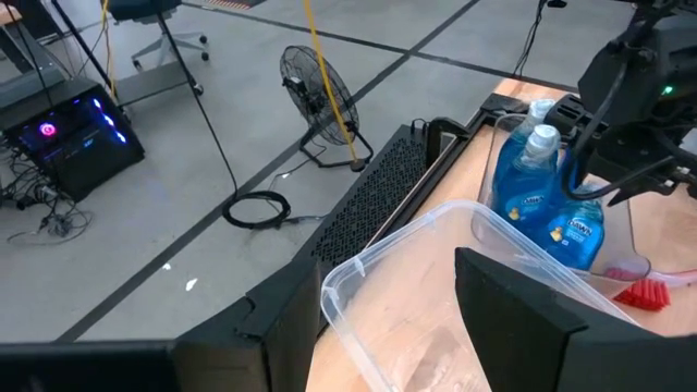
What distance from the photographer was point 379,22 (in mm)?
3203

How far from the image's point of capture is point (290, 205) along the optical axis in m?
1.604

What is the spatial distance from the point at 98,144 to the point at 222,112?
2.508ft

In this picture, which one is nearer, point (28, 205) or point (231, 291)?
point (231, 291)

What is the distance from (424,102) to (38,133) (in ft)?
6.923

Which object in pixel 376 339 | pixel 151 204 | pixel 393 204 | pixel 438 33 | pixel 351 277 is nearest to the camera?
pixel 351 277

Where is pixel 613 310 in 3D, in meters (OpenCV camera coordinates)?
(0.200, 0.085, 0.266)

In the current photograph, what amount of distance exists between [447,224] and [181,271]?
1490mm

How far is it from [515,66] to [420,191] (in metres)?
2.311

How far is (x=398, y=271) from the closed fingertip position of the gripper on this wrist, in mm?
258

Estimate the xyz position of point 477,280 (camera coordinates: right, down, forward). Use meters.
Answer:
(0.031, 0.020, 0.087)

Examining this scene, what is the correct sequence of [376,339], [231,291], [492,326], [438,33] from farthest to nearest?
1. [438,33]
2. [231,291]
3. [376,339]
4. [492,326]

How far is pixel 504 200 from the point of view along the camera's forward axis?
41.3cm

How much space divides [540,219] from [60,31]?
4338 mm

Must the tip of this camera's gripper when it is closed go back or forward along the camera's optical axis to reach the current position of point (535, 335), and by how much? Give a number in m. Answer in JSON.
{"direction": "back", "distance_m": 0.044}

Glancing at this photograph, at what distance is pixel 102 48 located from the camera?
121.29 inches

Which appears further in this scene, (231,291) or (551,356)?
(231,291)

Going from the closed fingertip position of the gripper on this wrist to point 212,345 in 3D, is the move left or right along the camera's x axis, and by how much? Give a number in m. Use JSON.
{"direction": "left", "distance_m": 0.027}

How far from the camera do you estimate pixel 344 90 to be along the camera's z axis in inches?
62.34

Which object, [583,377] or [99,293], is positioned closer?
[583,377]

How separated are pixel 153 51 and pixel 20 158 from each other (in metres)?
1.426

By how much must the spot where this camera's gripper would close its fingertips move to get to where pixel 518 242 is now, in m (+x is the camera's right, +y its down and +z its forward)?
(0.142, 0.020, 0.208)

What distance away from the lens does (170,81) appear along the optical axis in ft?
8.411

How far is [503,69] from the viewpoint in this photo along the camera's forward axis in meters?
2.419

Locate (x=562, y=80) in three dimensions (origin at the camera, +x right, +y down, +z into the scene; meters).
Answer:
(1.371, -0.776, 2.267)

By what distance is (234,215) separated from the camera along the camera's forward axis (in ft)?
5.574

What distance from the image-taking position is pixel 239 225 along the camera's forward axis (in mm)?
1607
